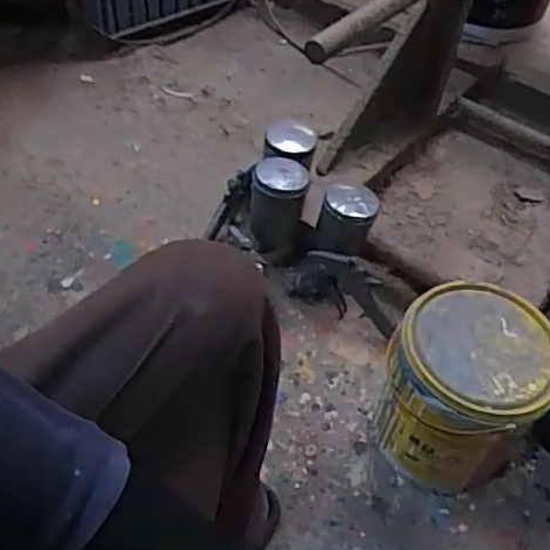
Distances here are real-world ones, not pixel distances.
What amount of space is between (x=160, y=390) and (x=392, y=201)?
31.28 inches

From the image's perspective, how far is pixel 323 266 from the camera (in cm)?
92.6

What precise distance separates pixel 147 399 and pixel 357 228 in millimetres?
585

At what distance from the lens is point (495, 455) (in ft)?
2.636

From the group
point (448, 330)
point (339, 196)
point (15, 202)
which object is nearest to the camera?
point (448, 330)

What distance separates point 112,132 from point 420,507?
33.51 inches

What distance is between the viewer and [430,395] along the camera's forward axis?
2.231 feet

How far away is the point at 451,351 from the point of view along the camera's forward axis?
2.303ft

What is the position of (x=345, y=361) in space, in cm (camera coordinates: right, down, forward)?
(10.0, 12.3, 92.6)

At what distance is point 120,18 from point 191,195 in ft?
1.817

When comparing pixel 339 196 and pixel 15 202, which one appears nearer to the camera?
pixel 339 196

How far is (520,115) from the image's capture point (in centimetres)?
130.9

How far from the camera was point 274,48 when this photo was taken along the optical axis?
1.444 metres

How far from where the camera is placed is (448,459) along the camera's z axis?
0.740 metres

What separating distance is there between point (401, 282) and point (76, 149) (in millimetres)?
622

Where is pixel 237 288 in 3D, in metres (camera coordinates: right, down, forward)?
(-0.025, 0.009, 0.439)

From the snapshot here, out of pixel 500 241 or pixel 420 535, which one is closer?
pixel 420 535

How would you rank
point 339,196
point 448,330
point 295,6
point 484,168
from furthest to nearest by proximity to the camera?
point 295,6, point 484,168, point 339,196, point 448,330

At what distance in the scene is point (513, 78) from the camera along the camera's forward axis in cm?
133.1

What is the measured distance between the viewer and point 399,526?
0.780 metres

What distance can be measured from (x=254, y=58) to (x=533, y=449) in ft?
3.163

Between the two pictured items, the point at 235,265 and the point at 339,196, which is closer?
the point at 235,265

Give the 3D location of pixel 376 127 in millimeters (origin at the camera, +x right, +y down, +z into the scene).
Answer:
(177, -255, 1125)
